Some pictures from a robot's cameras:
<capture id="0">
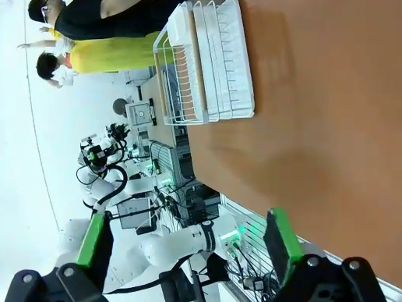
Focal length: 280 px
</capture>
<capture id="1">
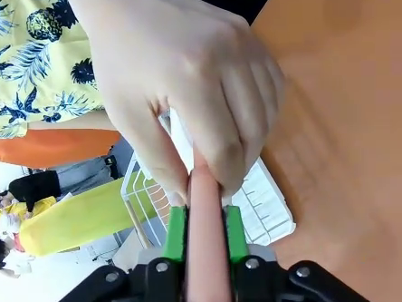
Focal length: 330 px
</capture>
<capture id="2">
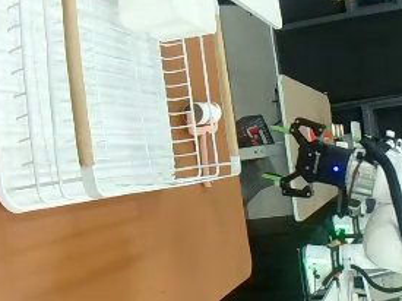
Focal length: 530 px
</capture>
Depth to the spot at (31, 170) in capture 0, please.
410.2 cm
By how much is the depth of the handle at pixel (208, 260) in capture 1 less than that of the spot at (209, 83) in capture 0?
82.4 cm
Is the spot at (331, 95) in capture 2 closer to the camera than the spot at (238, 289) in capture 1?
no
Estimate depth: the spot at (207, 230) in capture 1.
12.8 cm
